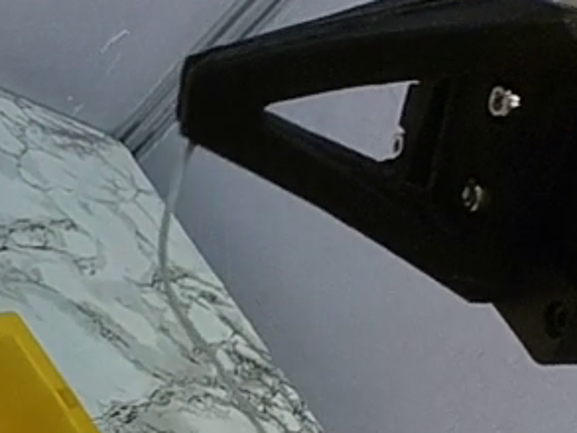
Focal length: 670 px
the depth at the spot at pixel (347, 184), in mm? Looks like 139 millimeters.
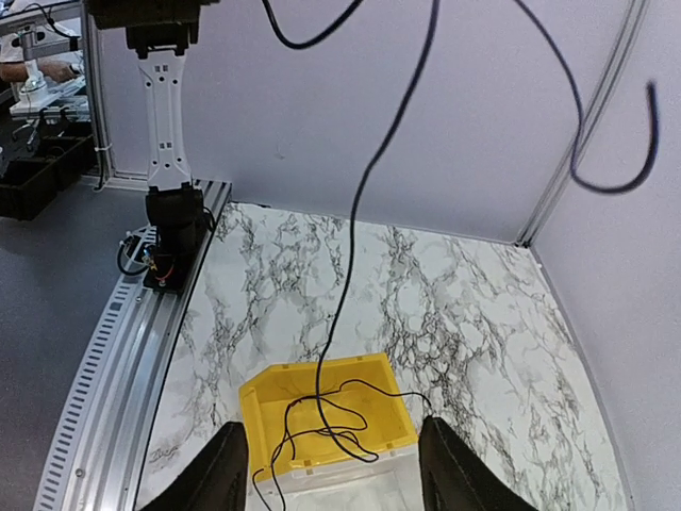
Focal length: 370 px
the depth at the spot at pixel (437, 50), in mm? Looks like 579 millimeters.
